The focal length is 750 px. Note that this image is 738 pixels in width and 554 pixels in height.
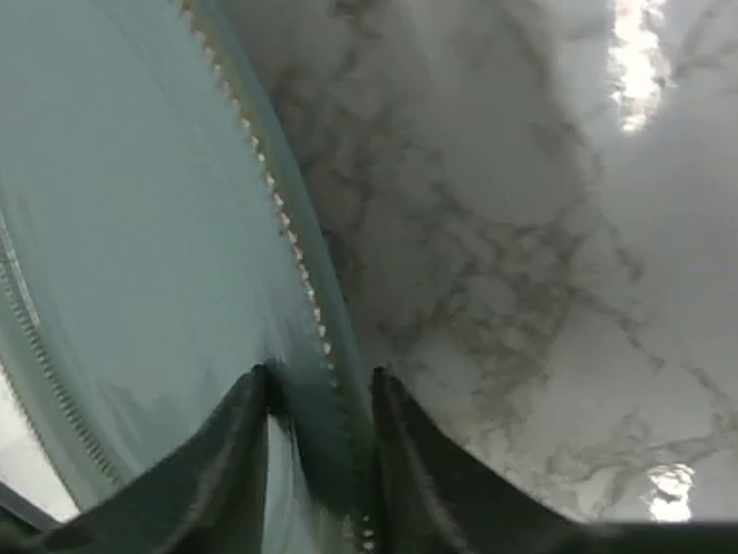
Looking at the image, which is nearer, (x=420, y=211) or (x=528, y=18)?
(x=528, y=18)

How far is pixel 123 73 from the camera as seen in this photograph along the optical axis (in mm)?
164

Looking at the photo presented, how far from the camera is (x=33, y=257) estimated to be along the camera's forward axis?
0.242 metres

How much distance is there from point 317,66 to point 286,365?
56 millimetres

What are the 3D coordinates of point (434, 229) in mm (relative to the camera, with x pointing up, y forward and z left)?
(9, 139, -12)

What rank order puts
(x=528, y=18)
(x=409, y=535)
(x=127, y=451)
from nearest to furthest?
(x=409, y=535), (x=528, y=18), (x=127, y=451)

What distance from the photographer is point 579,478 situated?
141mm

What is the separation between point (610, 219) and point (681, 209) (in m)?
0.011

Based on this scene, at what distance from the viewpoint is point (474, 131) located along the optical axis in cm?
12.5

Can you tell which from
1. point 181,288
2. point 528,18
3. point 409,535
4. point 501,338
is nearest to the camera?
point 409,535

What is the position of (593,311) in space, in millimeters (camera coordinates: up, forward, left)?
(-6, 125, -37)

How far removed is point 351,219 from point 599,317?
53 millimetres

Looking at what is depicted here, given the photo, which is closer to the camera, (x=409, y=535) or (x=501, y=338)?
(x=409, y=535)

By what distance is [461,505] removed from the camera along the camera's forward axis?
0.083m

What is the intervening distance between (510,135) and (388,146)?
0.026 meters

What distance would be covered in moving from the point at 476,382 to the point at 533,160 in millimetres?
49

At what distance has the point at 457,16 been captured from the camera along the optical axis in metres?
0.118

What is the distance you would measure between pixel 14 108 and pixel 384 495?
16.1cm

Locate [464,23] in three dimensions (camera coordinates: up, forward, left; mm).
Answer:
(39, 118, -15)

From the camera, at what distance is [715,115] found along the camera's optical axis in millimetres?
100

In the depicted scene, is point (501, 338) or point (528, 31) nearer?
point (528, 31)

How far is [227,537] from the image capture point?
0.083m

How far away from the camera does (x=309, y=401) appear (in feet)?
0.424
